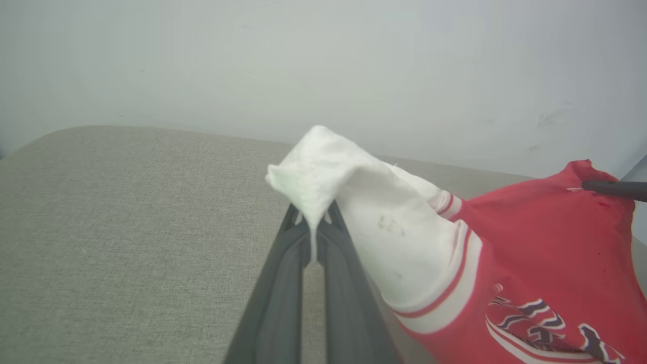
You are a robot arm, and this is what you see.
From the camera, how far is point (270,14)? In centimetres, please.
48.6 centimetres
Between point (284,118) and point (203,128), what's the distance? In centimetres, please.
20.1 centimetres
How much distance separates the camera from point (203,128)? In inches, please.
24.1 inches
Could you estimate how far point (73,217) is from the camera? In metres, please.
0.245 metres
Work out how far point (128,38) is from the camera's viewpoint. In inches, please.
19.2 inches
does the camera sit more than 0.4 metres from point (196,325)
nope
